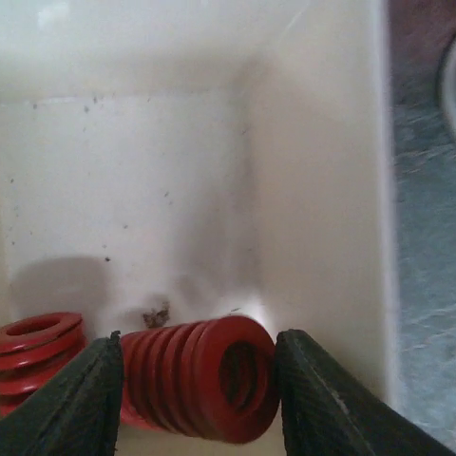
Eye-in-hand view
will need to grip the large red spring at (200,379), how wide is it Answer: The real width of the large red spring at (200,379) is roughly 2.5 centimeters.
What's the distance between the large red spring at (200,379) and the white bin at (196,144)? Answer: The large red spring at (200,379) and the white bin at (196,144) sit about 8.1 centimeters from each other.
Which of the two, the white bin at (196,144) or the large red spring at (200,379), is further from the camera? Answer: Comparing the white bin at (196,144) with the large red spring at (200,379), the object at greater depth is the white bin.
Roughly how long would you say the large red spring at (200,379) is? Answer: Measured along its longest side, the large red spring at (200,379) is about 3.8 centimeters.
